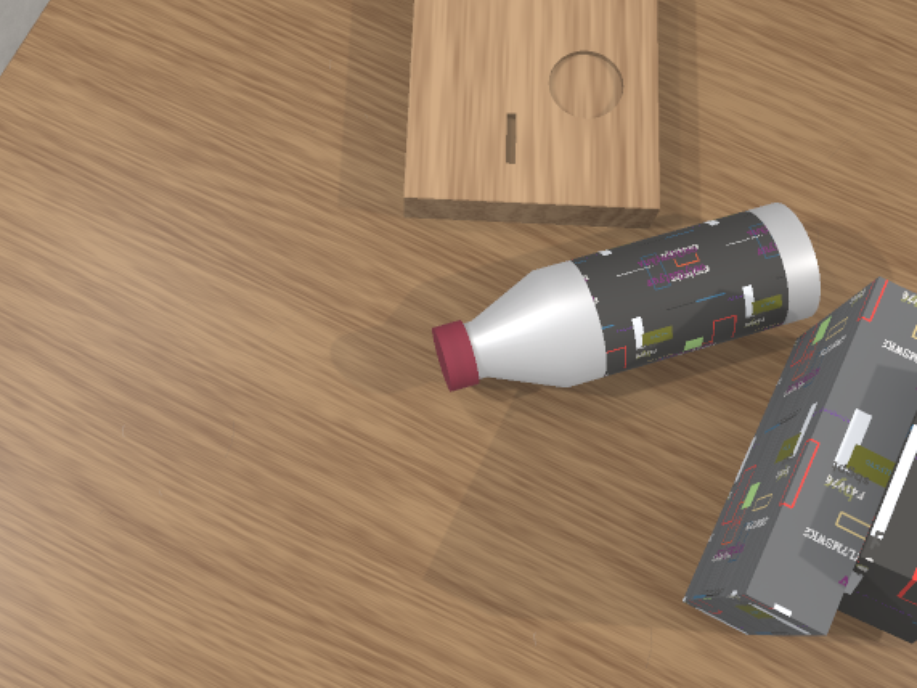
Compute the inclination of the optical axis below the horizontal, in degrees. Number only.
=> 76
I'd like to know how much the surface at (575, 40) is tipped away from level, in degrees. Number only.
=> 0
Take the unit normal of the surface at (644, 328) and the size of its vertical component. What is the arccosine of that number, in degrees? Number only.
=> 37
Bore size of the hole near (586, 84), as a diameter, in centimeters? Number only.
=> 4
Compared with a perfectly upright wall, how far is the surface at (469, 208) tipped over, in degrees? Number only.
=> 1
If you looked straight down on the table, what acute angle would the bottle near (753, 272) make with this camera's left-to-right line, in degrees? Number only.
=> 17
